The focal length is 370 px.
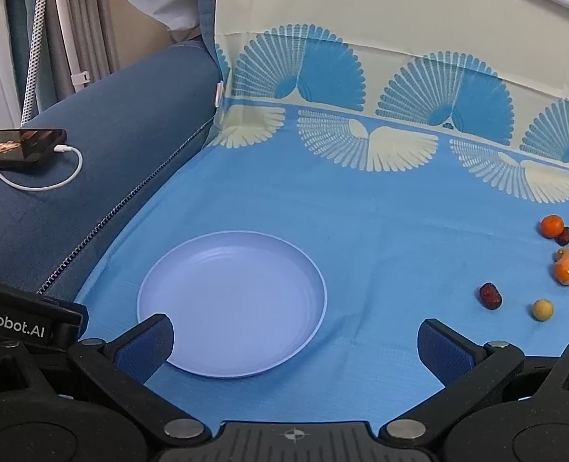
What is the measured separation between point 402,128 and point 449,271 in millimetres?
359

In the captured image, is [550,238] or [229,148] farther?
[229,148]

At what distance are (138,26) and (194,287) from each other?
907 mm

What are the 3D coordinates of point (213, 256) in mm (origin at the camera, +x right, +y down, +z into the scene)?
(-86, 31, 450)

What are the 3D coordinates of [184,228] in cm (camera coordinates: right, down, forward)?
(-13.7, -0.3, 50.2)

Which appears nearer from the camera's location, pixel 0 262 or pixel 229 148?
pixel 0 262

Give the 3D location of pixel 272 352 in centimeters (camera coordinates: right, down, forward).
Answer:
(-1.2, 11.7, 35.0)

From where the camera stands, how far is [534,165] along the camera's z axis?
2.004ft

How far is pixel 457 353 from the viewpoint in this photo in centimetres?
9.8

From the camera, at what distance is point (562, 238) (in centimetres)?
44.4

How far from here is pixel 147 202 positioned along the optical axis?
1.688 feet

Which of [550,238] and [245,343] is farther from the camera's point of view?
[550,238]

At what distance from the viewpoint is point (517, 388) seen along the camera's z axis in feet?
0.243

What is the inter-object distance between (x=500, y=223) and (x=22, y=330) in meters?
0.572

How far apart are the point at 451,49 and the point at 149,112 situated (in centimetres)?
54.3

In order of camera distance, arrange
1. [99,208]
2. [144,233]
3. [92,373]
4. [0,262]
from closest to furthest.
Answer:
[92,373] → [0,262] → [99,208] → [144,233]

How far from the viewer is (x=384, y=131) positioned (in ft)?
2.260

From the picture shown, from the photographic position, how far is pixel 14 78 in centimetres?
78.5

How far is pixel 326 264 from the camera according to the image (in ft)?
1.487

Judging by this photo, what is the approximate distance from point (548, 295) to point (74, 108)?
69.5 cm

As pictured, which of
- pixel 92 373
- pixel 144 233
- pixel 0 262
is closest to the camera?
pixel 92 373

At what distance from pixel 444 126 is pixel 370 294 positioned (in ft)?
1.416

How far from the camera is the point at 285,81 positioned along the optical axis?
700 millimetres
